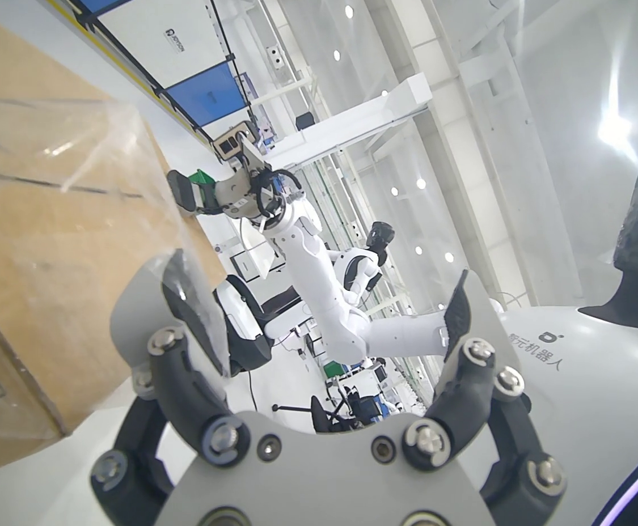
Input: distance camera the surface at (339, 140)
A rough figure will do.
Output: Around 548 centimetres
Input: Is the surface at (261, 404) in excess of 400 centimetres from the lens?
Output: No
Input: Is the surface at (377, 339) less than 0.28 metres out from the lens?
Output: No
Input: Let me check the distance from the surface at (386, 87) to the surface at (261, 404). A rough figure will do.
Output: Around 627 centimetres
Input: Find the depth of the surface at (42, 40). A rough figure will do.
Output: Around 149 centimetres
